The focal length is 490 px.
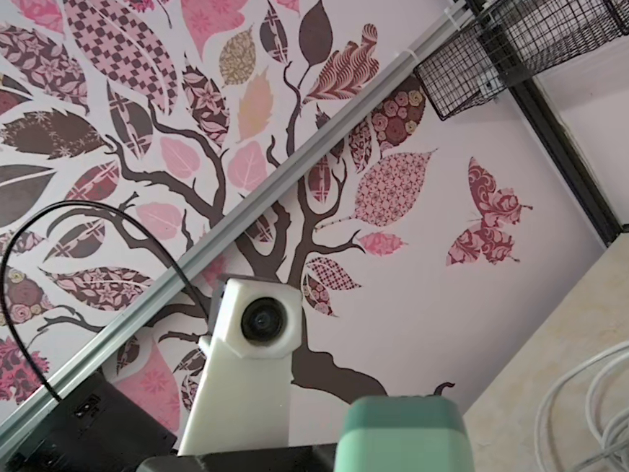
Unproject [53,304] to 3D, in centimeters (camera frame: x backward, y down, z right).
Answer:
(-70.0, 8.9, -32.9)

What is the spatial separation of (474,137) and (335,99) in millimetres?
239

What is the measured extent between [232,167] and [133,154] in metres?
0.125

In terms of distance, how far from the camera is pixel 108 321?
27.94 inches

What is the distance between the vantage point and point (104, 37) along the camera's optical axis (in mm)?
716

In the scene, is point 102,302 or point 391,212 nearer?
point 102,302

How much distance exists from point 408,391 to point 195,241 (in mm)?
396

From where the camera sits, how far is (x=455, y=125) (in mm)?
797

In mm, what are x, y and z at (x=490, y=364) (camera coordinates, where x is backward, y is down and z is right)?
(-799, 212, 312)

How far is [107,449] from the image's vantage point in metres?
0.264

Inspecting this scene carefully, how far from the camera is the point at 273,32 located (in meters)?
0.750

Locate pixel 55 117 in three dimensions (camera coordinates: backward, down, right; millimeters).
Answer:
(-706, -136, -316)

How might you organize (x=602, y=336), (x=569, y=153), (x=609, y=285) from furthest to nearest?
(x=569, y=153) > (x=609, y=285) > (x=602, y=336)

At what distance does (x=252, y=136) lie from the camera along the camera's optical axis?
744 mm

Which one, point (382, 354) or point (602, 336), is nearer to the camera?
point (602, 336)

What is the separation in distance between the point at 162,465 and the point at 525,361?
25.56 inches

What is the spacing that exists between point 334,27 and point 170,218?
35.6 cm

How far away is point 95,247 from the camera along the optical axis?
70.9 cm

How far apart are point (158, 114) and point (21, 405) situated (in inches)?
15.40

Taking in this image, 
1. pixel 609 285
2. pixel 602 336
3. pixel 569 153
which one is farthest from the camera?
pixel 569 153

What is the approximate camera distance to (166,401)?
28.33 inches

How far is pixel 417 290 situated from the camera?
2.569 ft

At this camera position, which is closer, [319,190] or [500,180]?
[319,190]
